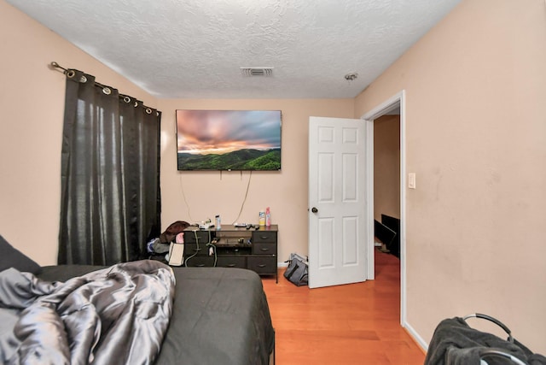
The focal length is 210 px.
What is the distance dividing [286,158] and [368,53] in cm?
162

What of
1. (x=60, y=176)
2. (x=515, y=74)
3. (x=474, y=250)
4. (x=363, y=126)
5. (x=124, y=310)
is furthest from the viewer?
(x=363, y=126)

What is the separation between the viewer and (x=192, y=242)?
2775mm

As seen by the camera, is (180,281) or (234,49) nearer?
(180,281)

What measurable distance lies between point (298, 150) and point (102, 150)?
2.33 metres

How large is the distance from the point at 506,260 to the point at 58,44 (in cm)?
341

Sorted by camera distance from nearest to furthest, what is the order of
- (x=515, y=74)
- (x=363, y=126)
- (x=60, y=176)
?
(x=515, y=74), (x=60, y=176), (x=363, y=126)

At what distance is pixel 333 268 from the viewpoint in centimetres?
270

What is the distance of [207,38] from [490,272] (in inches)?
99.1

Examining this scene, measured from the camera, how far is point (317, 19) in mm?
1549

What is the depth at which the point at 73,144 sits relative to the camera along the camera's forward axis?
6.06 feet

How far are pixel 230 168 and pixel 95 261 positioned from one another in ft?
5.90

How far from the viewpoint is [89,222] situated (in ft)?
6.31

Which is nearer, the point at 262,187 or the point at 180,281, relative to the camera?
the point at 180,281

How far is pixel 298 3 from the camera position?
142 cm

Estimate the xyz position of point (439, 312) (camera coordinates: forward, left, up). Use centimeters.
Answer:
(155, -121, -94)

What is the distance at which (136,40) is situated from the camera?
5.96 feet

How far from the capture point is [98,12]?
151 cm

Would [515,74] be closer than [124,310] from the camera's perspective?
No

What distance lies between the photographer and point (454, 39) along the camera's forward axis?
1.42 m

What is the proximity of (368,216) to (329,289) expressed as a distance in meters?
1.05

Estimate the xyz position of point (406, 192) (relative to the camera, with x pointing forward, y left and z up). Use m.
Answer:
(1.91, -1.19, -0.09)

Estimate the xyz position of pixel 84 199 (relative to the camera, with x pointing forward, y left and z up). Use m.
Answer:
(1.91, 1.68, -0.15)
